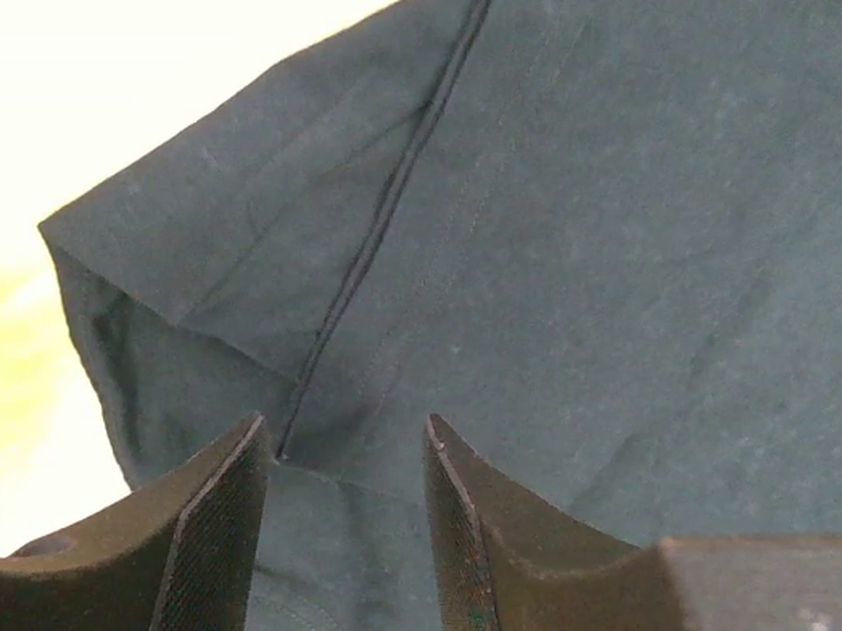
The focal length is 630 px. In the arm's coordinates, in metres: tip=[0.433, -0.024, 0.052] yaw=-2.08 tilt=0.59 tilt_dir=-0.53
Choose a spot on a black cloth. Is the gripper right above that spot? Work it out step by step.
Black cloth: at (554, 208)
Spot straight below the gripper: (346, 379)
Error right in the picture ≈ 0.056 m
Error up in the picture ≈ 0.046 m
Picture right, in the arm's axes = (cos(yaw), sin(yaw)) = (cos(-2.08), sin(-2.08)) = (-0.487, -0.873)
Picture up, in the arm's axes = (-sin(yaw), cos(yaw)) = (0.873, -0.487)
Move = error right × picture right + error up × picture up = 0.056 × (-0.487, -0.873) + 0.046 × (0.873, -0.487) = (0.013, -0.071) m
Goal = tip + move = (0.433, -0.024) + (0.013, -0.071) = (0.446, -0.095) m
Length of the move = √(0.013² + (-0.071)²) = 0.072 m
Lined up (within 0.02 m)? 0.072 ≥ 0.02, so no
